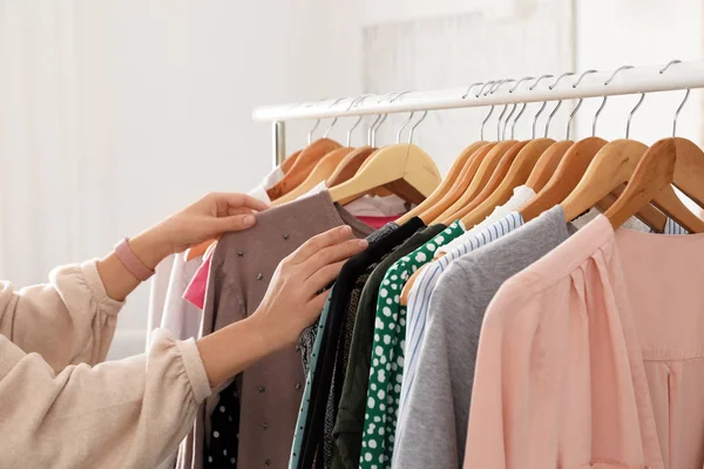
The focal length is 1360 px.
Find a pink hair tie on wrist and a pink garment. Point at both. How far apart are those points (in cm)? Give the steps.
Pink hair tie on wrist: at (132, 262), depth ≈ 196.4 cm
Pink garment: at (200, 281), depth ≈ 190.3 cm
Offset across the image ≈ 10.8 cm
Depth offset = 196.4 − 190.3 = 6.1 cm
Distance = √(offset across the image² + depth offset²) = √(10.8² + 6.1²) = 12.4 cm
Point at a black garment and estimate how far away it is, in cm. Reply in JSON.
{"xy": [313, 328], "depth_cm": 173.8}
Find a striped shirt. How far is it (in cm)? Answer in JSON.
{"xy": [425, 298], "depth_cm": 149.3}
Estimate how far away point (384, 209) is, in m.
2.035
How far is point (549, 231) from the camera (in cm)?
154.6
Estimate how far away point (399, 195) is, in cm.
199.8
